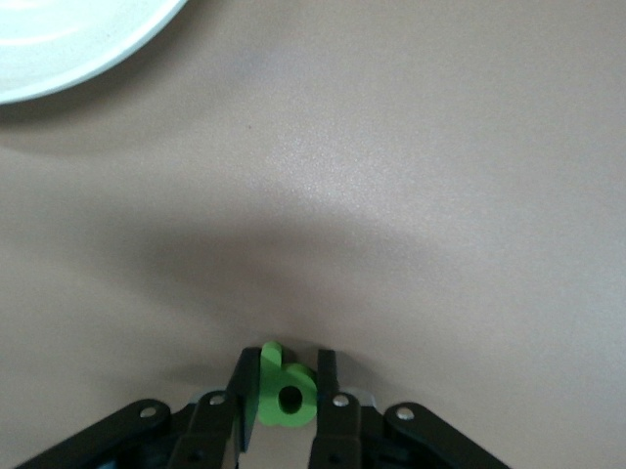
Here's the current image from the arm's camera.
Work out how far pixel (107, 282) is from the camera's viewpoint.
6.1 inches
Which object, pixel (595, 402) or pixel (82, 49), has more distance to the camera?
pixel (595, 402)
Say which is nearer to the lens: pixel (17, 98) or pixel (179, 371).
pixel (17, 98)
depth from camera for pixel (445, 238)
6.3 inches
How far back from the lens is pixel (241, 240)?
6.1 inches
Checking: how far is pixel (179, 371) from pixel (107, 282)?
1.9 inches
